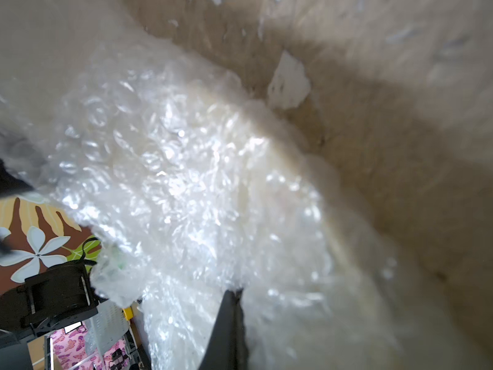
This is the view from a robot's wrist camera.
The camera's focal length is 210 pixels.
Input: Which horizontal and vertical shift centers the end effector on the bubble wrap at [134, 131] in meters? A rough figure will do. Return JSON. Positive means right and up.
Output: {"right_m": -0.04, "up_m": 0.07}
Input: Given the gripper's current pointing direction, how far ahead of the fingertips is the bubble wrap in meters? A rough figure will do. Return JSON.
Output: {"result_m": 0.01}
